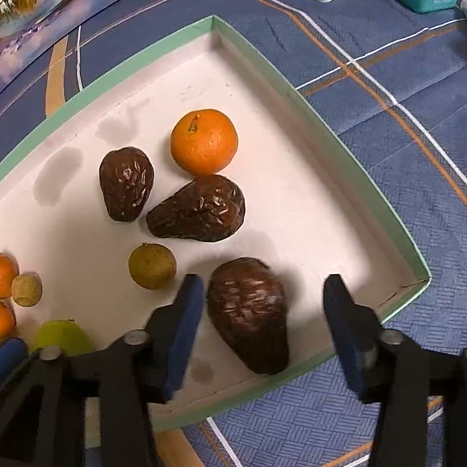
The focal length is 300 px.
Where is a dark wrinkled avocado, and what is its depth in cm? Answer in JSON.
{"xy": [250, 321], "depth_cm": 11.8}
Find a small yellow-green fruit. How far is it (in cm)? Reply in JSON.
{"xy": [152, 265], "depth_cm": 14.1}
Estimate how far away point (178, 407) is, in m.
0.134
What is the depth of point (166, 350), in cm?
7.3
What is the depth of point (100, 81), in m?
0.192
